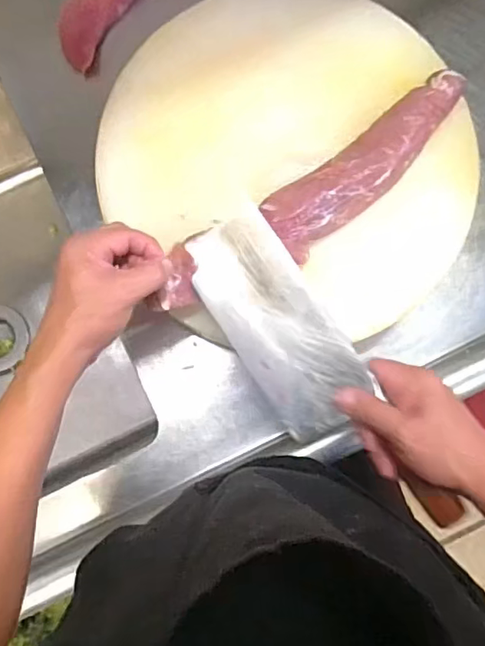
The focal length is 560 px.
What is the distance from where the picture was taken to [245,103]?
1.702 feet

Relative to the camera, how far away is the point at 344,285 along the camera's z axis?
53.9 cm

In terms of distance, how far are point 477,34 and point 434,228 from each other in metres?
0.239

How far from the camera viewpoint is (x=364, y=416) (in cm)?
43.6

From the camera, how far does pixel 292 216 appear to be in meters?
0.496

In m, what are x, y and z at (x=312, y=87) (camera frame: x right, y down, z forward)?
(0.066, -0.223, 0.522)

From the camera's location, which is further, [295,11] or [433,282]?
[433,282]

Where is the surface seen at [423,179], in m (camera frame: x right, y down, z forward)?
(0.175, -0.139, 0.540)

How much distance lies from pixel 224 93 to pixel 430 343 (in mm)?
317

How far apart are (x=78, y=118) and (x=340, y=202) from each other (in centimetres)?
32.5

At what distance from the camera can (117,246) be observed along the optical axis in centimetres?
43.9

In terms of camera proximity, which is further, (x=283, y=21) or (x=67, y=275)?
(x=283, y=21)

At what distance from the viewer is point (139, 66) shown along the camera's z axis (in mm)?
514

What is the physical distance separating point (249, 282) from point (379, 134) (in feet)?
0.619

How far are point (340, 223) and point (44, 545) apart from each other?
0.426 m

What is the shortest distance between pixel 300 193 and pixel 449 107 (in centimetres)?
15.6

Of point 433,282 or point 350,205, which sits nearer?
point 350,205

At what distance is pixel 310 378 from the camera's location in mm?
466

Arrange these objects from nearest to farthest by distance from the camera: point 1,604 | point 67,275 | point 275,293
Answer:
point 1,604 → point 67,275 → point 275,293

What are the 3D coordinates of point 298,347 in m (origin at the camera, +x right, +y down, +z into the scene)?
(0.047, 0.020, 0.467)

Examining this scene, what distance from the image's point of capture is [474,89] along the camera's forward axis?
61.6cm

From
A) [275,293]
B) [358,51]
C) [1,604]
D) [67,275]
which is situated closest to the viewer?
[1,604]

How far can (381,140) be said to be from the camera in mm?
508
